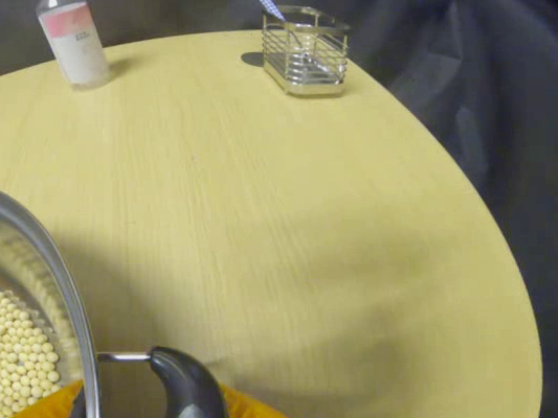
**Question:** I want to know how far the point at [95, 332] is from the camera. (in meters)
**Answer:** 0.171 m

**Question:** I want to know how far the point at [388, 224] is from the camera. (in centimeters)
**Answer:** 27.4 cm

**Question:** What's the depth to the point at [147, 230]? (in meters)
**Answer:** 0.231 m

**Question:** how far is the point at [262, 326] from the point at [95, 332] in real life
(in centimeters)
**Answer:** 10.6 cm

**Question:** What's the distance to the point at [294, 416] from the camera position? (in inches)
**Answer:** 6.5 in

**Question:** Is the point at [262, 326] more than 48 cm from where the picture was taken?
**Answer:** no

